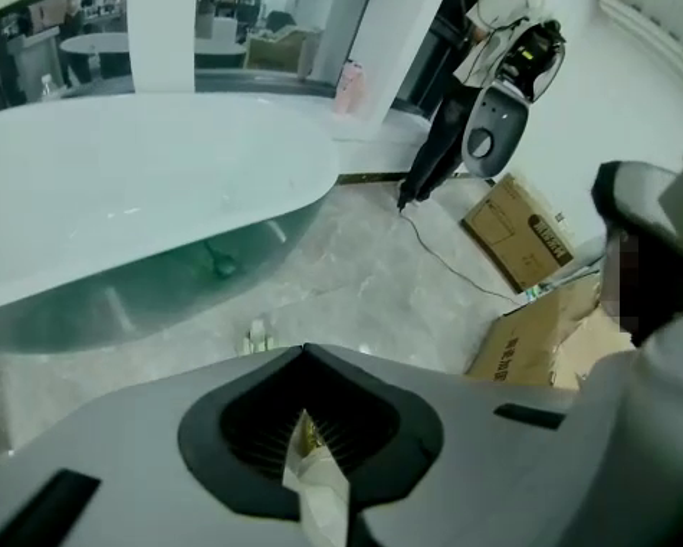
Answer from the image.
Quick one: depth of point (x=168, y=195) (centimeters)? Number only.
62.0
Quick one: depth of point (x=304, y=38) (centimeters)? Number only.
69.1
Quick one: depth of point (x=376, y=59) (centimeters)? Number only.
74.0
